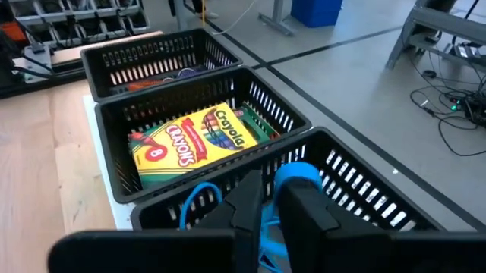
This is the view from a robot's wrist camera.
Operator: Left/right offset of the yellow-and-green crayon box at (190, 144) with respect to the end effector?
Robot: left by 5.7cm
Operator: How far away along the pointing direction is the yellow-and-green crayon box at (190, 144) from the gripper fingertips?
Robot: 9.8cm
